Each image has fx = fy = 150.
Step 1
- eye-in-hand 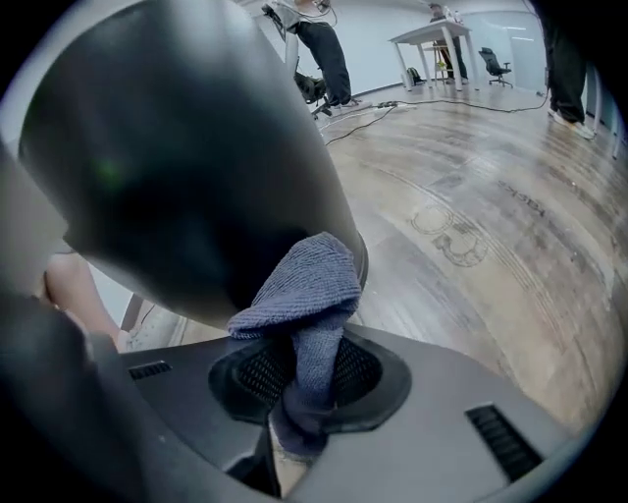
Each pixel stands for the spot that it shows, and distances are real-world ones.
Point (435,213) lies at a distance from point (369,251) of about 4.5 inches.
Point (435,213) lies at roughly 6.8 inches from the camera.
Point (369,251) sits 7.5 inches from the camera.
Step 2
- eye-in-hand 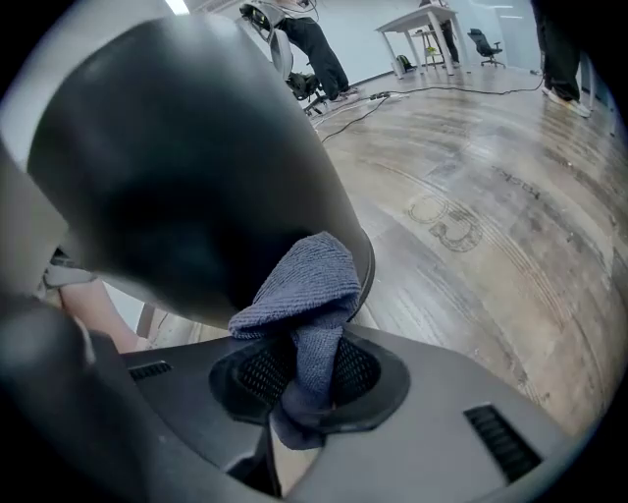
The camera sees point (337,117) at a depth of 30.8 inches.
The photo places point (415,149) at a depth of 10.2 inches.
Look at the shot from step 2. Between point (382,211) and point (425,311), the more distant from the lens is point (382,211).
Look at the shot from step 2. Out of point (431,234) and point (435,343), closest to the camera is point (435,343).
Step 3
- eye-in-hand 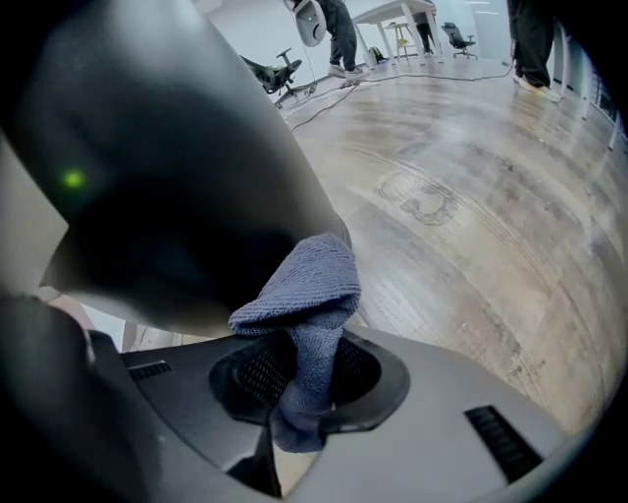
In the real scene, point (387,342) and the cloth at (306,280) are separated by 2.1 inches, point to point.
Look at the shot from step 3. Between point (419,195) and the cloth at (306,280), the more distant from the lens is point (419,195).
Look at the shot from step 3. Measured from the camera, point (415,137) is 8.4 inches away.
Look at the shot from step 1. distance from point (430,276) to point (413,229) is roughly 2.8 inches
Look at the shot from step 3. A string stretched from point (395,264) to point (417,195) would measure 4.1 inches.
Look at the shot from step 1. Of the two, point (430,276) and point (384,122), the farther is point (384,122).
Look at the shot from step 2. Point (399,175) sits 9.6 inches from the camera.
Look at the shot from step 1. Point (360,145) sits 16.7 inches from the camera.
